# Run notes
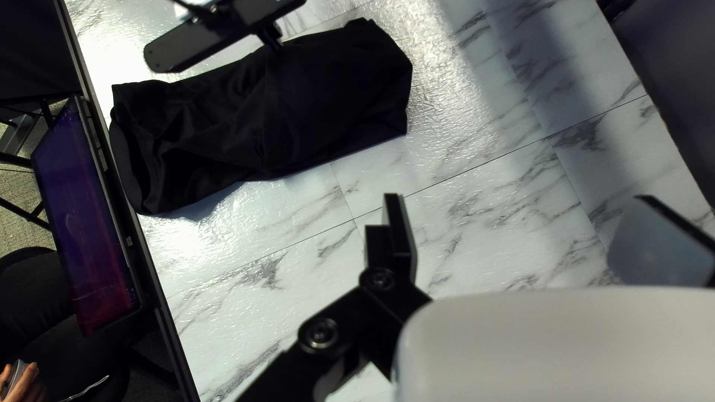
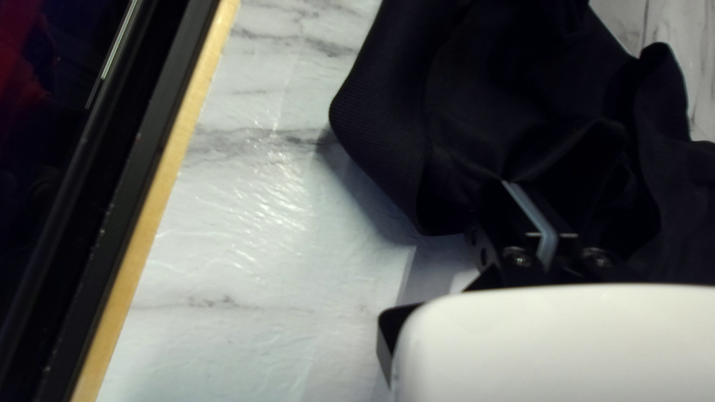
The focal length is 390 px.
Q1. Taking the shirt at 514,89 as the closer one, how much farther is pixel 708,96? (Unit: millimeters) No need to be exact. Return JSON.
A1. {"result_mm": 196}

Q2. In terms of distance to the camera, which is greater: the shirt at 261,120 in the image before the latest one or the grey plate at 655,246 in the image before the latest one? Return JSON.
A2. {"result": "shirt"}

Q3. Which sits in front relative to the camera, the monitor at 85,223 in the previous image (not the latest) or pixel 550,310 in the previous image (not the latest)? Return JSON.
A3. {"result": "pixel 550,310 in the previous image (not the latest)"}

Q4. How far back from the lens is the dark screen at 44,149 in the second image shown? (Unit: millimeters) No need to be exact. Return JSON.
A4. {"result_mm": 123}

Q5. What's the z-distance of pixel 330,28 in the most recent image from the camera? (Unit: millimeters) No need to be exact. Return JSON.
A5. {"result_mm": 175}

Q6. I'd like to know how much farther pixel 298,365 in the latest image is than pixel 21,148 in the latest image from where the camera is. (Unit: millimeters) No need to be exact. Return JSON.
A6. {"result_mm": 50}

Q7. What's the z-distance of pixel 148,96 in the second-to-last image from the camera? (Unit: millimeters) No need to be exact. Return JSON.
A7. {"result_mm": 570}

